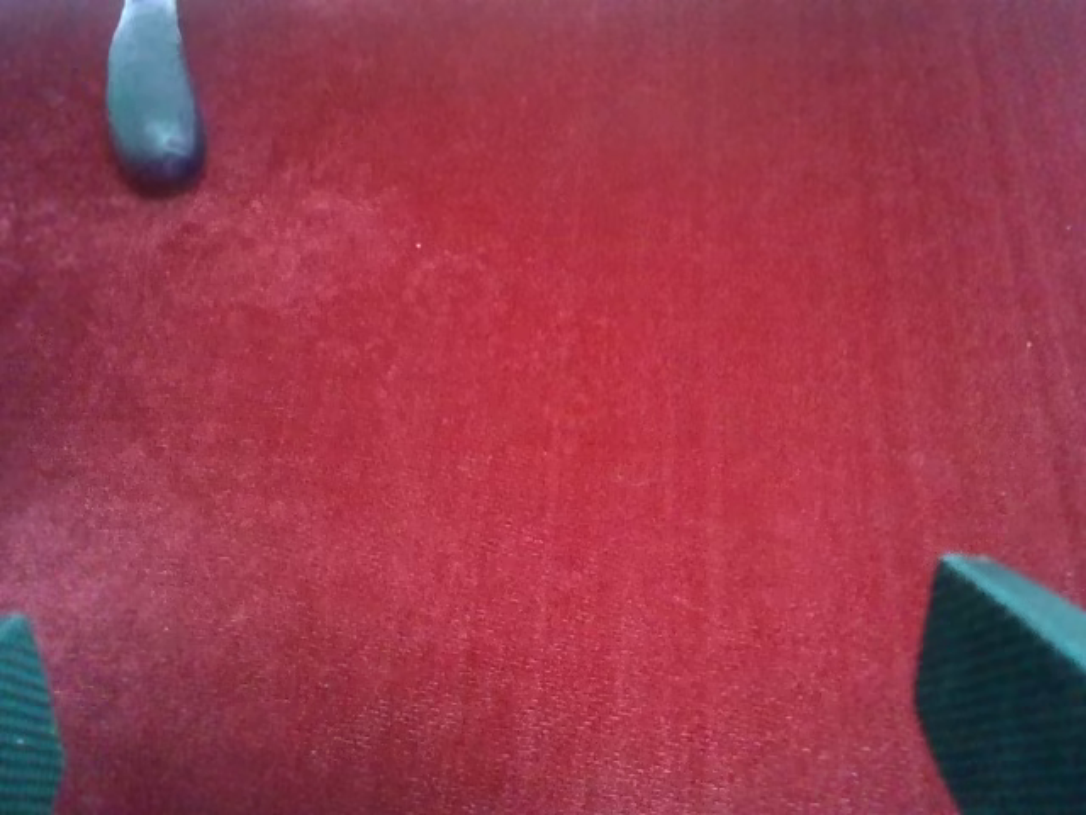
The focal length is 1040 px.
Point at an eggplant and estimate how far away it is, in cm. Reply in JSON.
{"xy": [155, 102], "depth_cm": 50.1}
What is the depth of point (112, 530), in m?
0.41
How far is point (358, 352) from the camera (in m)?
0.46
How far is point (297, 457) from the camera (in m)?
0.43
